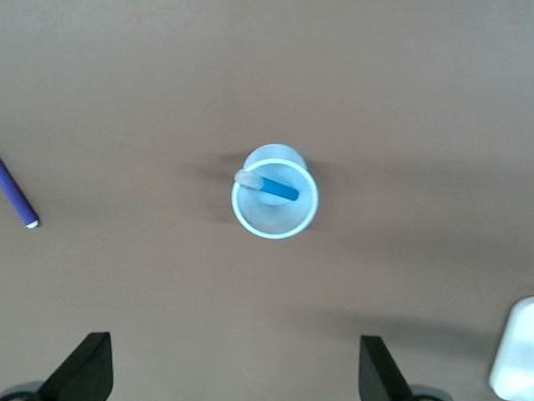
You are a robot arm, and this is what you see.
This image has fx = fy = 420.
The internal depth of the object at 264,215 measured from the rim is 9.0cm.
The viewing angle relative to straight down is 19°.
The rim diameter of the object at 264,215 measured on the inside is 8.4cm.
